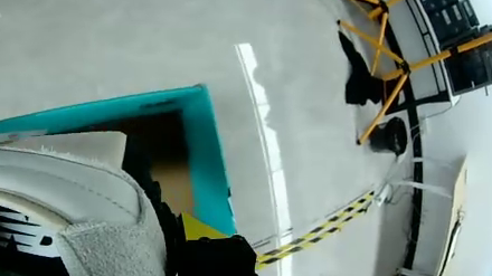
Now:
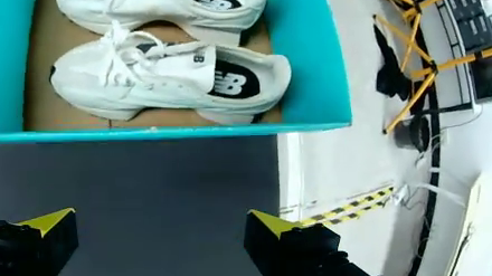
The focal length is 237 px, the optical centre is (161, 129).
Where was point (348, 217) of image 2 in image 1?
[328, 232]
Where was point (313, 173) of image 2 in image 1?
[287, 202]
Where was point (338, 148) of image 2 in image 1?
[310, 172]
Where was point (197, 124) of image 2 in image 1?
out of view
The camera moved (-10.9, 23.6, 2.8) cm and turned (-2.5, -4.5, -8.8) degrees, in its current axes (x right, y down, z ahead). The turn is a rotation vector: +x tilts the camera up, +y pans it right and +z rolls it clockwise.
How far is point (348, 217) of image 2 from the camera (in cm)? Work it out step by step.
Match in image 1: (328, 232)
Lens distortion: too large to triangulate
Depth by eye ≈ 110.9 cm
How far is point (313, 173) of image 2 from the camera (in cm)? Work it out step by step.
Match in image 1: (287, 202)
Lens distortion: too large to triangulate
Depth by eye ≈ 111.8 cm
